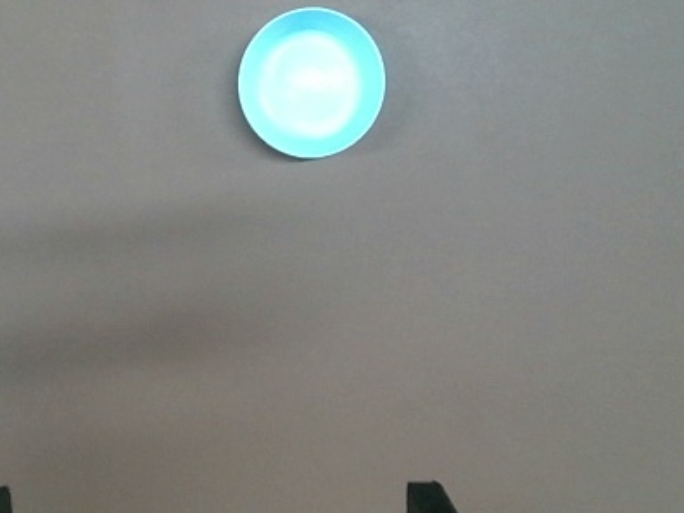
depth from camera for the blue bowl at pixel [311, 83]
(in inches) 23 in
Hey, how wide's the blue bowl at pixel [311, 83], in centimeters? 13 cm
